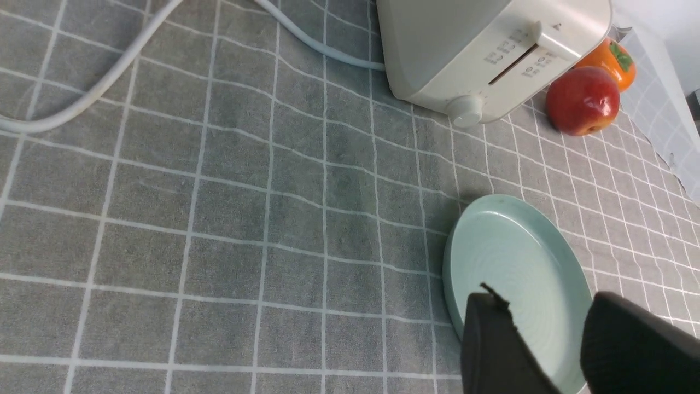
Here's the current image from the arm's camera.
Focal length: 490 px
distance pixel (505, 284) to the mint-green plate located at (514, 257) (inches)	1.4
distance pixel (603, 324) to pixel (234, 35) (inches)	13.4
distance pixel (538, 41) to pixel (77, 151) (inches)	12.0
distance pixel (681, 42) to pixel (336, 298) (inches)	49.0
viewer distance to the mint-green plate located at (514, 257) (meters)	0.481
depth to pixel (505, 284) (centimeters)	45.8
